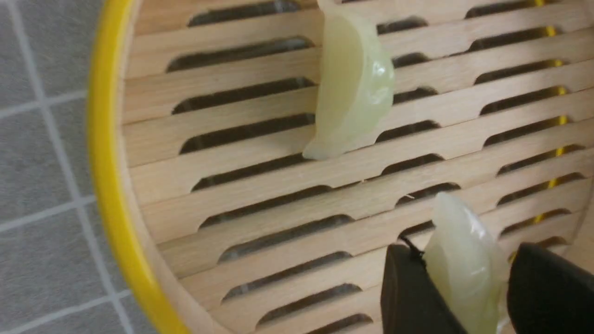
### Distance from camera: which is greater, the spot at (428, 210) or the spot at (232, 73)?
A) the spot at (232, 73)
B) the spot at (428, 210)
B

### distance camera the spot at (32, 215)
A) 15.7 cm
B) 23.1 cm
A

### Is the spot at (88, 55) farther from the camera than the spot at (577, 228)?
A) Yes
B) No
B

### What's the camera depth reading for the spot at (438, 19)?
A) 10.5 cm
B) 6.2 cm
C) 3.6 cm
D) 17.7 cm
D

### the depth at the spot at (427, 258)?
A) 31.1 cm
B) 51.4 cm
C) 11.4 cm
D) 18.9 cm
C

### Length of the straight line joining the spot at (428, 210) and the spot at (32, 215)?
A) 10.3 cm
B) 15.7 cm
B

